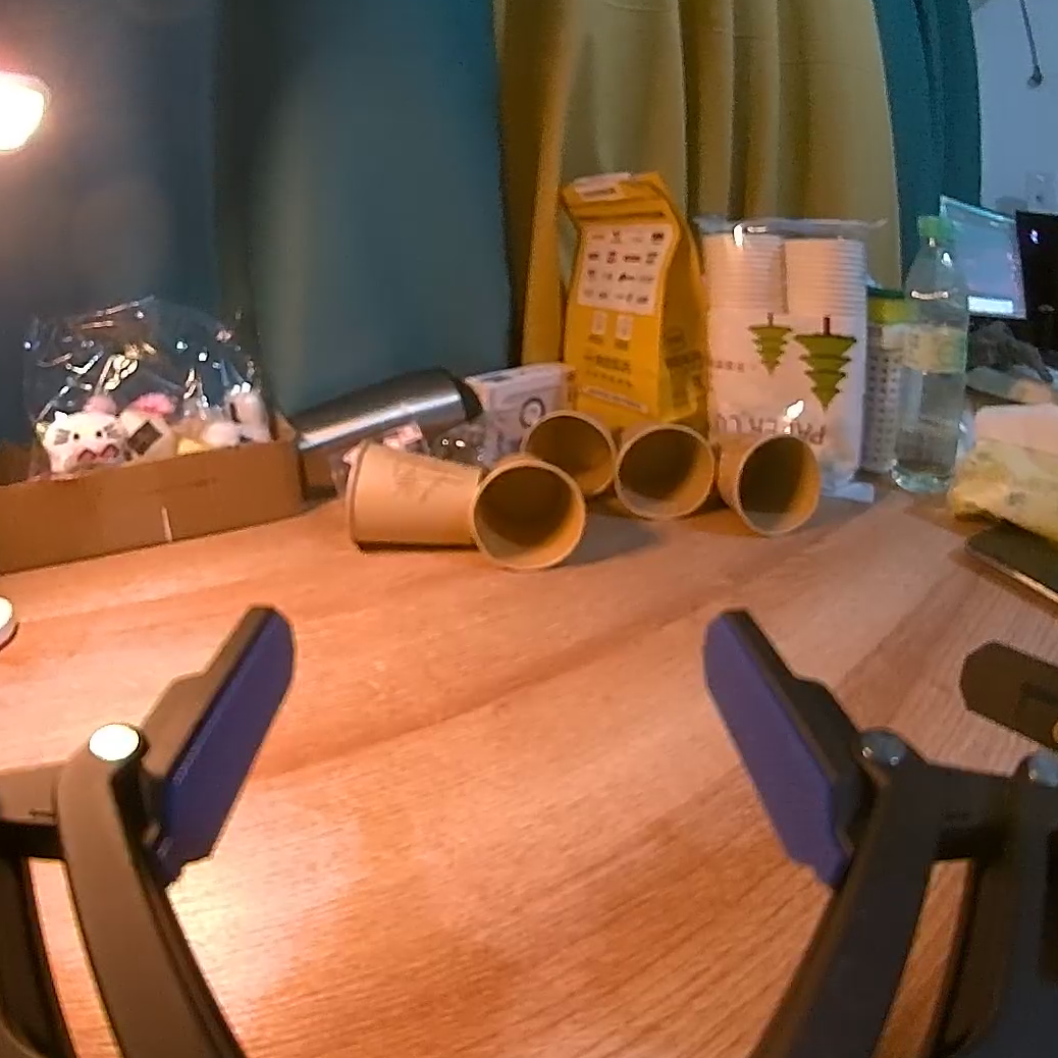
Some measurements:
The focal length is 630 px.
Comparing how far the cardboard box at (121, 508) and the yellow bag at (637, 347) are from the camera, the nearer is the cardboard box.
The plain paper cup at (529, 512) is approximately 7 cm in width.
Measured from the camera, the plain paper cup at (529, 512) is 41 cm away.
